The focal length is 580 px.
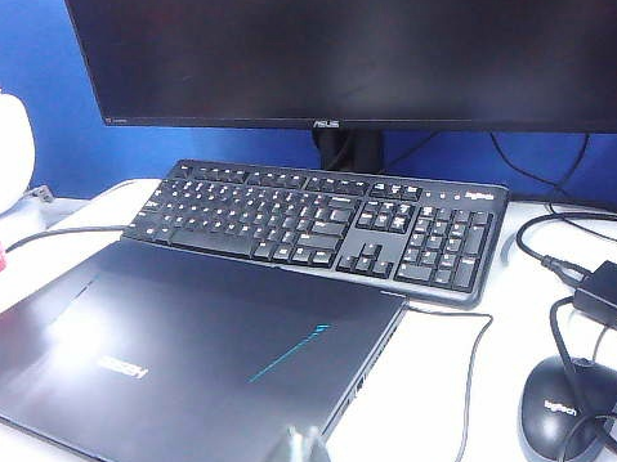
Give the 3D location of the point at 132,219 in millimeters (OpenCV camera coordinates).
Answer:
(-230, -16, 789)

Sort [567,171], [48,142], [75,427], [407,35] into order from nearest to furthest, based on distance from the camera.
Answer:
[75,427] < [407,35] < [567,171] < [48,142]

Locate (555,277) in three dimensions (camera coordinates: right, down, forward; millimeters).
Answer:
(242, 46, 559)

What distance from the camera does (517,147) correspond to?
70.7 centimetres

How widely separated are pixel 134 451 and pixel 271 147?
501 mm

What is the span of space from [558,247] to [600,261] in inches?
1.84

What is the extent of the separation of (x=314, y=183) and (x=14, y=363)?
1.138ft

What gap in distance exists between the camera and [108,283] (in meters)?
0.61

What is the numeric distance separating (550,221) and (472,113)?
0.19m

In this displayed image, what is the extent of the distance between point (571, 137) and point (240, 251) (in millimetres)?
412

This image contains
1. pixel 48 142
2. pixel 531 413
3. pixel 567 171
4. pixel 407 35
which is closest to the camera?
pixel 531 413

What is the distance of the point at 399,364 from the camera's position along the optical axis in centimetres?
48.0

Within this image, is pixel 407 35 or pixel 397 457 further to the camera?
pixel 407 35

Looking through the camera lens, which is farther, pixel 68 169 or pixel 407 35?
pixel 68 169

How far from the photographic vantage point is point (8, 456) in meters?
0.45

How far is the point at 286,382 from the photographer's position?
44.4 centimetres

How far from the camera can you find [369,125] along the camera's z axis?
2.014 ft

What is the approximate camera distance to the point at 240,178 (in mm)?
735

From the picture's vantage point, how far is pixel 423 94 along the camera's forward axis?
57.4cm

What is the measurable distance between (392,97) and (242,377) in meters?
0.31

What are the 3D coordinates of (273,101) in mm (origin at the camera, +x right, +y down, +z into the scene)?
(-38, -144, 646)

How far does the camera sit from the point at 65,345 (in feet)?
1.72

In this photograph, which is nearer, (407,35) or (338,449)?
(338,449)
